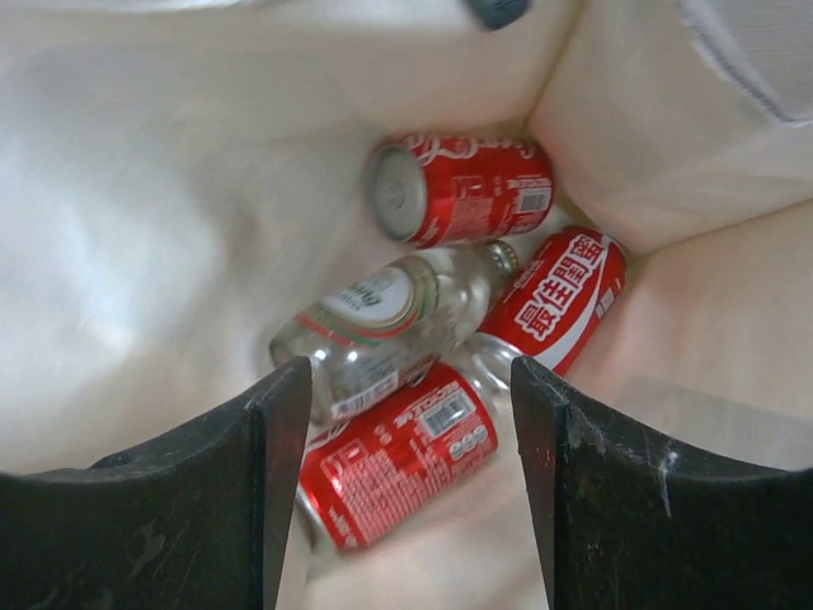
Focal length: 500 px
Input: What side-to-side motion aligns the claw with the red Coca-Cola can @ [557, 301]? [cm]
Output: right: 9
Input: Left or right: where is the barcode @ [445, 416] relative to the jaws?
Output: right
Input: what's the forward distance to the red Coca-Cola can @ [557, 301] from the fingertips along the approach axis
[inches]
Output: 5
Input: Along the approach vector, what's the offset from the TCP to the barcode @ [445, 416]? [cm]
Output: 4
